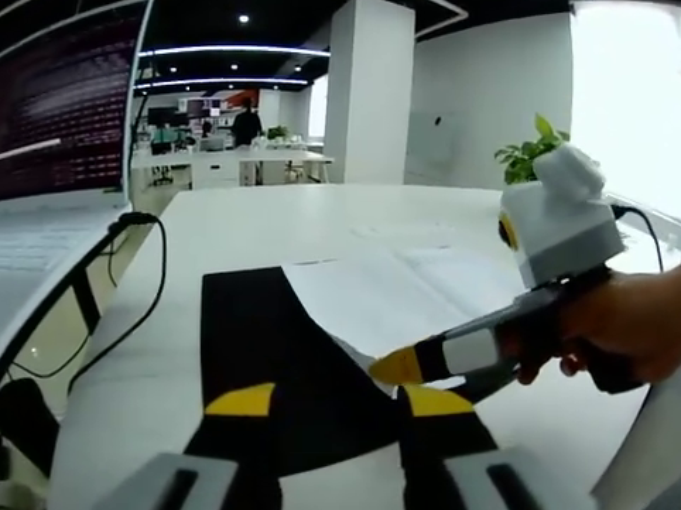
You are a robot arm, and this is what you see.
The depth of the point at x=270, y=79 is 5.96 m.
From the lens, the point at x=130, y=297 is about 0.33 m away.
The point at x=396, y=4 and the point at x=527, y=69 are 1.57 m apart.
The scene depth at the point at x=479, y=182 is 2.91 m.
Checking the point at x=396, y=4 against the point at x=120, y=78, the one with less depth is the point at x=120, y=78.
Between the point at x=527, y=69 and the point at x=153, y=348, the one that comes first in depth is the point at x=153, y=348.
Measured in 3D, the distance from the point at x=130, y=297 to the point at x=479, y=182 is 3.26 m.
